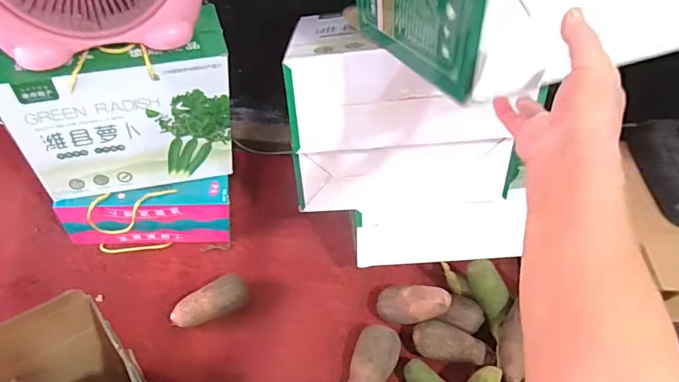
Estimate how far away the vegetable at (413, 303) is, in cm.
86.7
